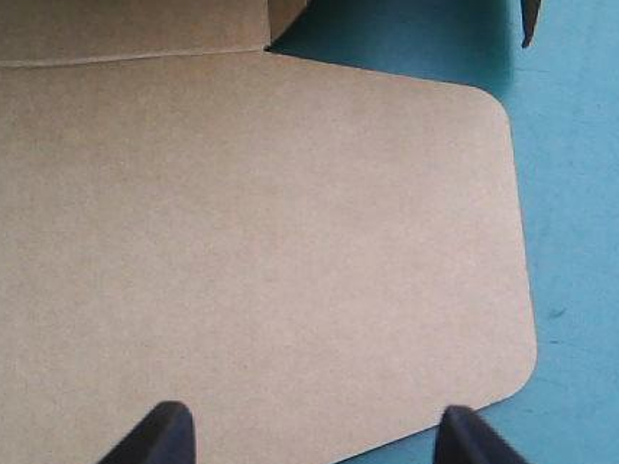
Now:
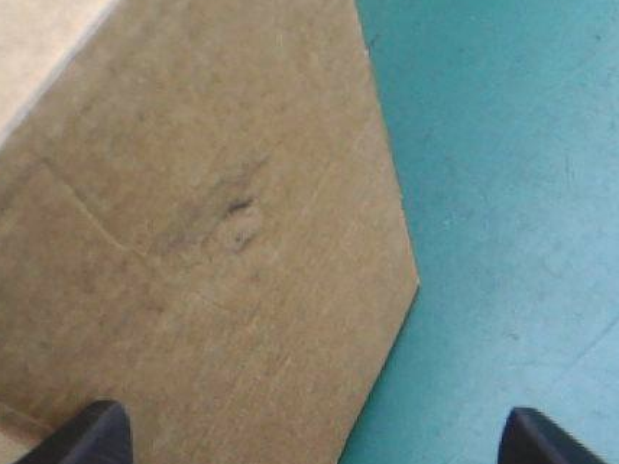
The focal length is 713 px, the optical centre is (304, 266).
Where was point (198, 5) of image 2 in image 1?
out of view
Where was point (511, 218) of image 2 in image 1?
out of view
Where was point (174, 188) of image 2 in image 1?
out of view
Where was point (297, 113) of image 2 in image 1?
out of view
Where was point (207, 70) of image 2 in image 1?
out of view
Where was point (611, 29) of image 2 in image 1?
out of view
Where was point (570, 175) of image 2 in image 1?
out of view
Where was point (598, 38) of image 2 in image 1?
out of view
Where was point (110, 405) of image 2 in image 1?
on the gripper
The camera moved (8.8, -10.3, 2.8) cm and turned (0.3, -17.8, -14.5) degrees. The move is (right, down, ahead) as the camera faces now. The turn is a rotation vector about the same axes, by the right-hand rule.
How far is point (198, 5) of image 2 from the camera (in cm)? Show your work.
In image 1: out of view, so can't triangulate
Depth by eye ≈ 10.3 cm
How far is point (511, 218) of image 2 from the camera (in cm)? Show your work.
In image 1: out of view, so can't triangulate
Depth by eye ≈ 26.2 cm
